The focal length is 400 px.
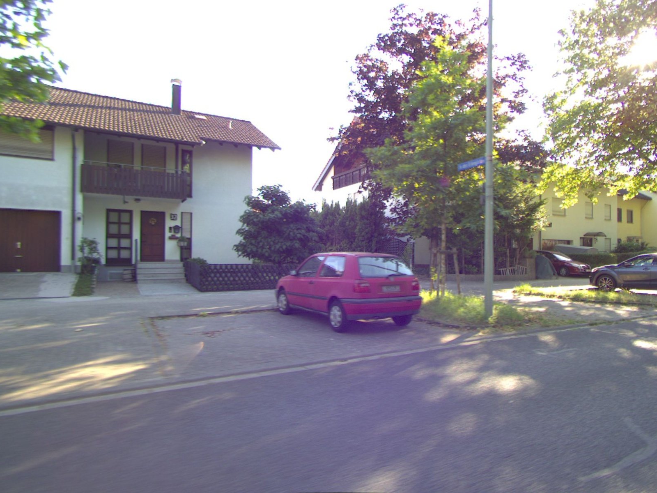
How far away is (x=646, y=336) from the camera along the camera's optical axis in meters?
7.00

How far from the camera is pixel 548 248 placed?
26386 millimetres

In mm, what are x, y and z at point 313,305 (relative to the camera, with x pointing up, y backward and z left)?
(-1150, -8164, 294)

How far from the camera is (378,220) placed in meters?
23.2

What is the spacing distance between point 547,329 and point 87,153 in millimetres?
17104

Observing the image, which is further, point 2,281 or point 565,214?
point 565,214

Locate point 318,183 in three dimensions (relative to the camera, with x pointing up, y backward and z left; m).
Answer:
(5.20, -34.89, 0.88)

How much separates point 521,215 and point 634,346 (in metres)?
15.7

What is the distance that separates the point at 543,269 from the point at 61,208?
23123mm

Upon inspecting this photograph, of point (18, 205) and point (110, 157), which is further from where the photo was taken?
point (110, 157)

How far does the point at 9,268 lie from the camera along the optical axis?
47.5ft

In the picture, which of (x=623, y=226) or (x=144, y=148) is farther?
(x=623, y=226)

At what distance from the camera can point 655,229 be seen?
123 feet

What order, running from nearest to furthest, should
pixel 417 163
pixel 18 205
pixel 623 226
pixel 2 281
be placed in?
pixel 417 163 → pixel 2 281 → pixel 18 205 → pixel 623 226

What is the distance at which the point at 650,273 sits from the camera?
47.7 ft

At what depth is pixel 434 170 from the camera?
972 cm

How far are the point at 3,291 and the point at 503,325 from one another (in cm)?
1300

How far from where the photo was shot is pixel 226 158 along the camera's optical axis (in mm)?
18988

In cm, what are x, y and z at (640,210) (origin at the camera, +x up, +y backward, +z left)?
(333, -3857, -3057)

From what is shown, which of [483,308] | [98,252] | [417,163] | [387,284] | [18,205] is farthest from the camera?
[98,252]

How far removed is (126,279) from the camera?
15.9 meters

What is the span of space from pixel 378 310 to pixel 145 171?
12691mm

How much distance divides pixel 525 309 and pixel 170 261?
13.2m
